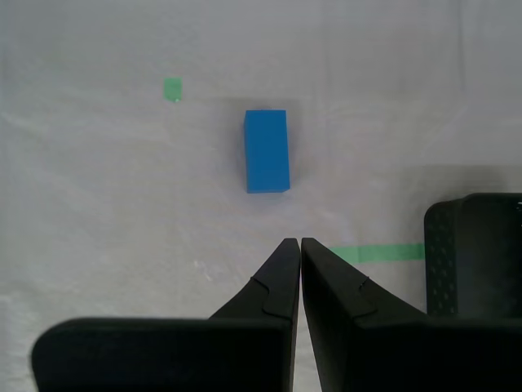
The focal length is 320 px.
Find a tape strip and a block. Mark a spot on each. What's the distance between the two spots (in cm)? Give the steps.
Tape strip: pixel (397, 252), depth ≈ 36.4 cm
Block: pixel (265, 126), depth ≈ 31.1 cm
Gap in the image plane ≈ 19.9 cm
Depth gap = 36.4 − 31.1 = 5.3 cm
Distance = √(gap in the image plane² + depth gap²) = √(19.9² + 5.3²) = 20.6 cm
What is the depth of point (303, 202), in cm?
34.9
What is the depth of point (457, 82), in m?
0.39
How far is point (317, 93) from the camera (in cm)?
36.0
